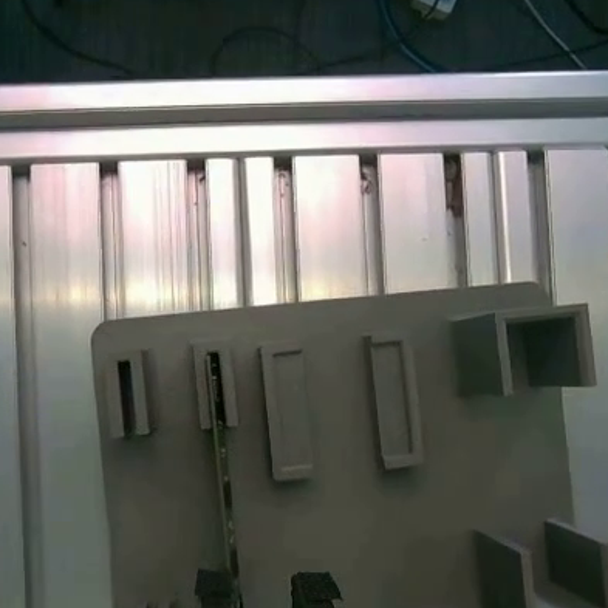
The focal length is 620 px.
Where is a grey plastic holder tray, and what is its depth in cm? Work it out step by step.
Position in the image: (396, 421)
Edges: (110, 527), (567, 485)
Span in pixels = √((567 - 110)² + (527 - 485)²) = 459 px
Real span ≈ 20.4 cm
Depth = focal length · real span / span in pixels = 620 · 20.4 / 459 = 27.6 cm
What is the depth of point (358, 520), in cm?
26.8
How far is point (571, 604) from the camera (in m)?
0.24
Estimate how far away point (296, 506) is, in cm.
26.8
